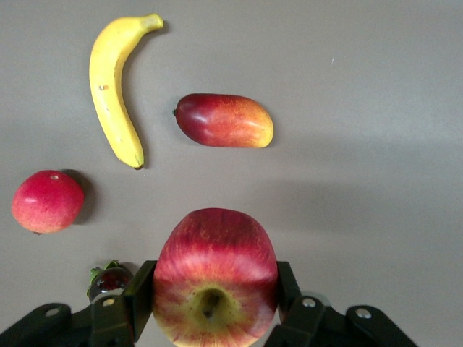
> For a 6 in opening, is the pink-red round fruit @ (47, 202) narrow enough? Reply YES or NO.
YES.
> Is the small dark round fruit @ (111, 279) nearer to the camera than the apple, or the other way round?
Comparing the apple with the small dark round fruit @ (111, 279), the nearer to the camera is the apple.
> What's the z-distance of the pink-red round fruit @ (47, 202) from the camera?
The camera sees the pink-red round fruit @ (47, 202) at a depth of 13.1 in.
